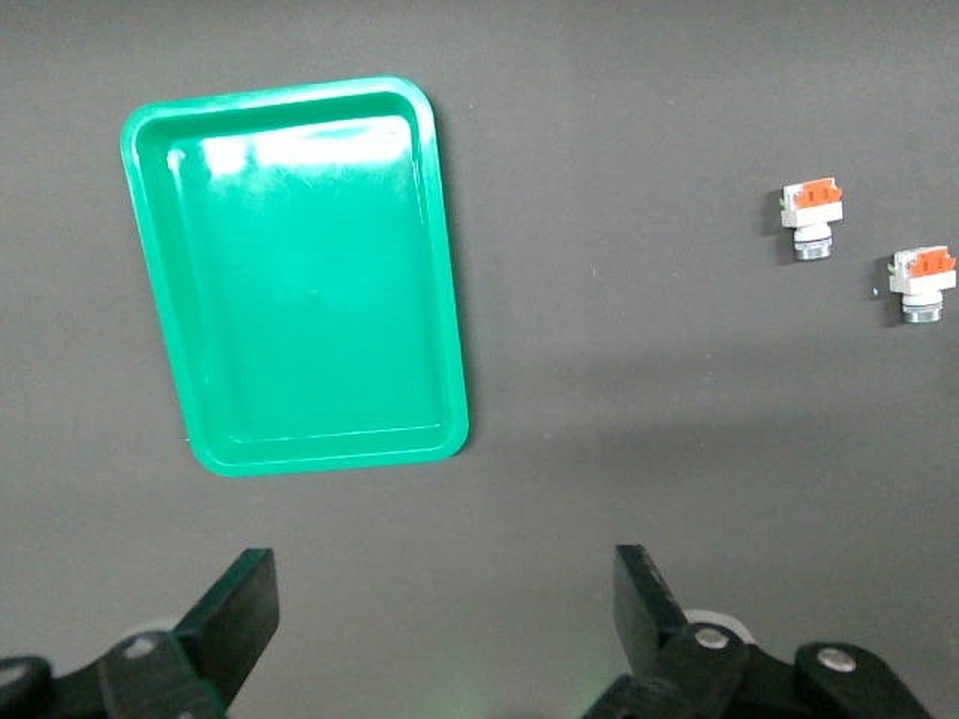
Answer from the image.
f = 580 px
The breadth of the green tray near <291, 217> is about 0.26 metres.
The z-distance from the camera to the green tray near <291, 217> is 0.52 metres.
